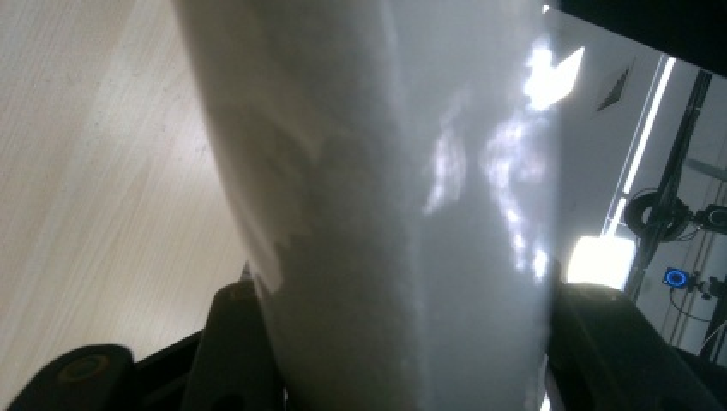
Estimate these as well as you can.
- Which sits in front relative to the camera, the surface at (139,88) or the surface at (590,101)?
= surface at (139,88)
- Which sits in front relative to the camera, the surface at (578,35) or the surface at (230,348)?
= surface at (230,348)
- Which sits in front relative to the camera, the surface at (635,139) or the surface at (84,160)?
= surface at (84,160)
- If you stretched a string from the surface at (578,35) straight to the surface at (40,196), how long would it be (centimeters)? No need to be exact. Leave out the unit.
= 154
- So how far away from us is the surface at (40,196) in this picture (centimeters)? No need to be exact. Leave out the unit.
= 18
